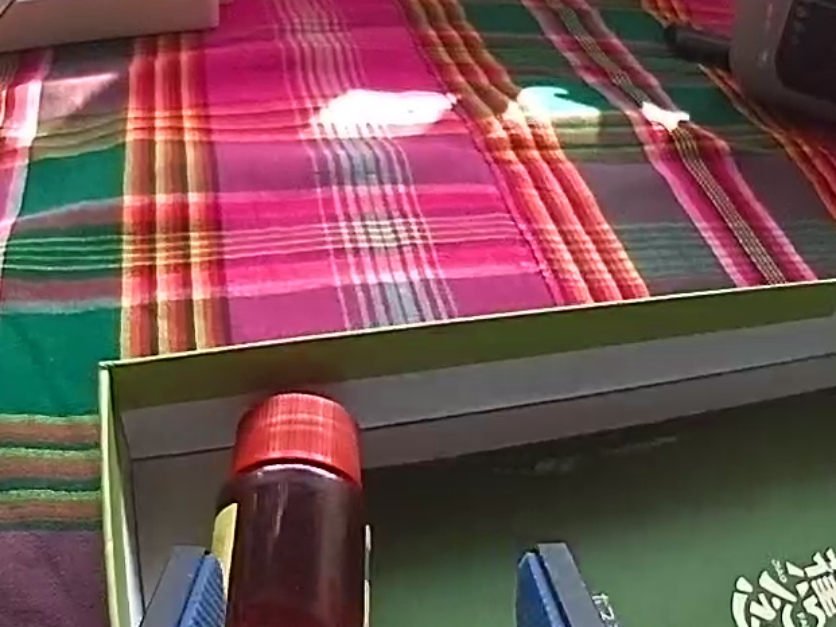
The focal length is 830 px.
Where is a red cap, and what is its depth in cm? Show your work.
Pixel: (295, 425)
Opposite edges: (237, 431), (357, 440)
Span in the image = √((357 − 237)² + (440 − 431)²) = 120 px
Real span ≈ 2.3 cm
Depth = focal length × real span / span in the image = 830 × 2.3 / 120 = 15.9 cm
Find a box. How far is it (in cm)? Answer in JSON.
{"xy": [706, 444], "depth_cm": 20.9}
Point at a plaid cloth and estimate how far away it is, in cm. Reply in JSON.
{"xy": [400, 133], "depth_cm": 29.5}
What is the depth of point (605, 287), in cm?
25.0
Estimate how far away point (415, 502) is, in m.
0.191
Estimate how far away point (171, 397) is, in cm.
17.7
